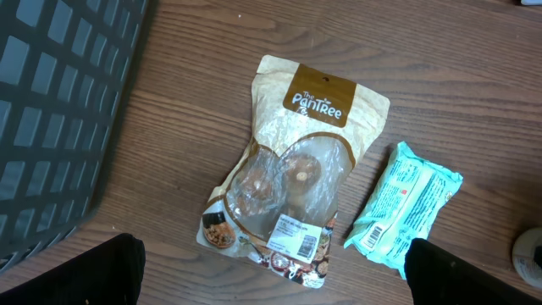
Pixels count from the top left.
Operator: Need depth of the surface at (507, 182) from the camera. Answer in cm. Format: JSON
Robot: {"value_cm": 30.9}
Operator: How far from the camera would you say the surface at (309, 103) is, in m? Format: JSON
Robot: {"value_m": 0.287}
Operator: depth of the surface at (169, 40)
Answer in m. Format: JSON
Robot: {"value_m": 0.325}
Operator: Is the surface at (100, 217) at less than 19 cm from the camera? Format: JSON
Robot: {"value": false}
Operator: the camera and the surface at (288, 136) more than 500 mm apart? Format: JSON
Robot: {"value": false}
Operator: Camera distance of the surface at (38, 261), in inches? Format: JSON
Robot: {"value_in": 12.4}
